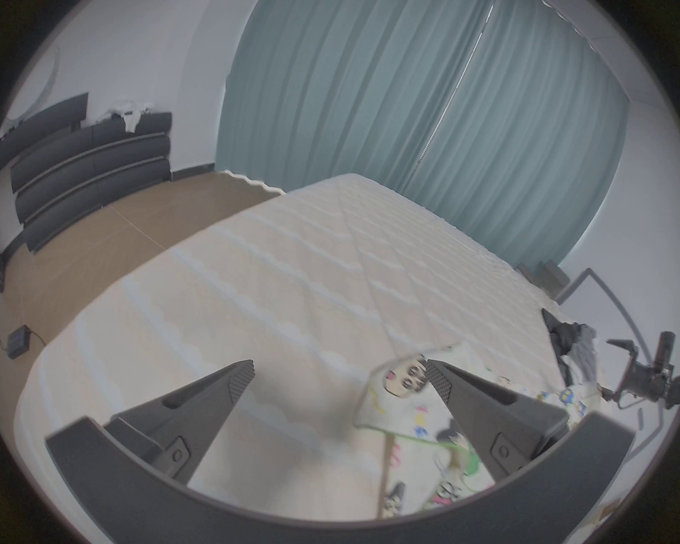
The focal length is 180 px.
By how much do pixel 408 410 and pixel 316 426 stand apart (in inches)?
2.98

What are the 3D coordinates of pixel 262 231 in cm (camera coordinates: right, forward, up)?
(-12.9, 29.2, 6.9)

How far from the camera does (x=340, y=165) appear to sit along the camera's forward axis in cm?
121.1

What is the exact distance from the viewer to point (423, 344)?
224mm

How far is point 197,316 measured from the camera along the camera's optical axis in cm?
15.1

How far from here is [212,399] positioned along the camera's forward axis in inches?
2.16

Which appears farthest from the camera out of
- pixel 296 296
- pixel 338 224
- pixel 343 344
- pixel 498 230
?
pixel 498 230

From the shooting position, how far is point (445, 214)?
1.188 metres

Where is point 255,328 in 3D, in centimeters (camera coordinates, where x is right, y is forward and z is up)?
(-8.3, 16.8, -5.6)

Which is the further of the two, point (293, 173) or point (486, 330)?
point (293, 173)

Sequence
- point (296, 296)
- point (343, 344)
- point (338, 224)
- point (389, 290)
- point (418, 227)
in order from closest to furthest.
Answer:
point (343, 344)
point (296, 296)
point (389, 290)
point (338, 224)
point (418, 227)

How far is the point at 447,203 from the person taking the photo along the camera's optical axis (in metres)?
1.141

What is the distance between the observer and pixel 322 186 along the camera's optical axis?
579mm

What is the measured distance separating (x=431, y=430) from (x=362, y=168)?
1.371 metres

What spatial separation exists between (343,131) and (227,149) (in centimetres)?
109.1

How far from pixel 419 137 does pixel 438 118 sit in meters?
0.182

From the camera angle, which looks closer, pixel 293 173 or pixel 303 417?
pixel 303 417

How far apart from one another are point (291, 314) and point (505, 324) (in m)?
0.513

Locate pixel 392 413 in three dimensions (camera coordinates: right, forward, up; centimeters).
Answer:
(4.3, 12.0, -11.3)

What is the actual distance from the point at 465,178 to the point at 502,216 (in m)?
0.426

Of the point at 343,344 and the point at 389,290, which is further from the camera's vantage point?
the point at 389,290

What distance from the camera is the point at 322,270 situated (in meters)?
0.267

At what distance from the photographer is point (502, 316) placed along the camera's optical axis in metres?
0.381
